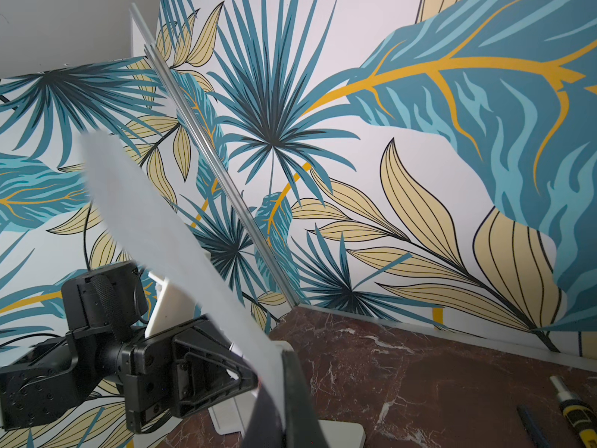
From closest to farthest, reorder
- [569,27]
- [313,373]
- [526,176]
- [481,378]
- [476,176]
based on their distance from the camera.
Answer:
1. [569,27]
2. [526,176]
3. [476,176]
4. [481,378]
5. [313,373]

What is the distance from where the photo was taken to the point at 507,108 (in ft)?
1.005

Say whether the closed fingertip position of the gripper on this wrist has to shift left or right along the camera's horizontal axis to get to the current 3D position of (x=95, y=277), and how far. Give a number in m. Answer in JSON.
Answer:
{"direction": "left", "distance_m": 0.202}

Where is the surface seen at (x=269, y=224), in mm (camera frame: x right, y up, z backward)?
(-98, 0, -819)

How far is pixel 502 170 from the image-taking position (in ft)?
1.104

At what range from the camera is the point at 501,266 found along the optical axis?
0.390m

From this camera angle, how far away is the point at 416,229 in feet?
1.502

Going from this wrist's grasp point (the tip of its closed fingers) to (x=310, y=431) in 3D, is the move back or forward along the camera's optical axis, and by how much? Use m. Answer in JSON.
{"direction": "back", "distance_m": 0.034}

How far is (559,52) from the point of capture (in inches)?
10.32

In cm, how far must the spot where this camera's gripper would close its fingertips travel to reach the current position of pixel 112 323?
24.4

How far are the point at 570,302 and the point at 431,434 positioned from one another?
0.241 m

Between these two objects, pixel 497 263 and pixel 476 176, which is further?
pixel 497 263

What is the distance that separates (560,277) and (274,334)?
0.662 meters

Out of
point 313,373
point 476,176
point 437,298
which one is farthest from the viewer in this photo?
point 313,373

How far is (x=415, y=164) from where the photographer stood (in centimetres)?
40.7

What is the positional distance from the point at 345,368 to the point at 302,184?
0.388 metres

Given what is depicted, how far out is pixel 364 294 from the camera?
2.091 feet

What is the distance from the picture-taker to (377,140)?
1.422 feet

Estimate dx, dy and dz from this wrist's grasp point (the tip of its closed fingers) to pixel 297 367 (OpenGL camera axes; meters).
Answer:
(0.006, 0.005, 0.011)

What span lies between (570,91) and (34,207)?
0.986 meters

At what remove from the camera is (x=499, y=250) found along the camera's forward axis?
15.06 inches

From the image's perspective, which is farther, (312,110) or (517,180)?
(312,110)

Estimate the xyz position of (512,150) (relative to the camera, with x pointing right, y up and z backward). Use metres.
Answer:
(0.256, 0.083, -0.320)

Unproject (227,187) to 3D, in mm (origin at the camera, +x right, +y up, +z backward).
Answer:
(-251, 117, -857)

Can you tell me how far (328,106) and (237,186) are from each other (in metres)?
0.480

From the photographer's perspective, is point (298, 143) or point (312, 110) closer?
point (312, 110)
